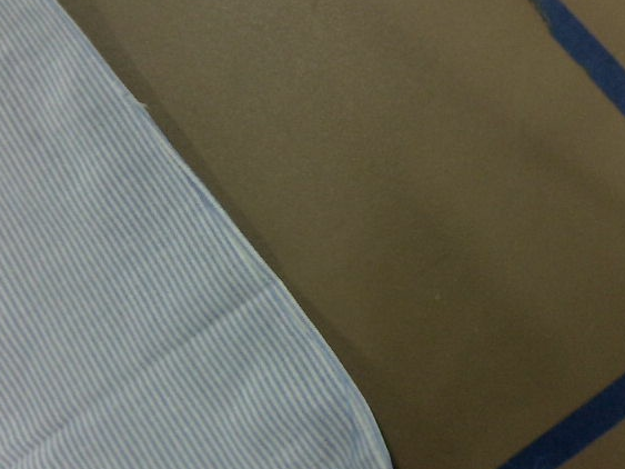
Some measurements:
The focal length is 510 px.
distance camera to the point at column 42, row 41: 197 mm
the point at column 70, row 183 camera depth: 186 mm
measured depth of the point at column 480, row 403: 158 mm
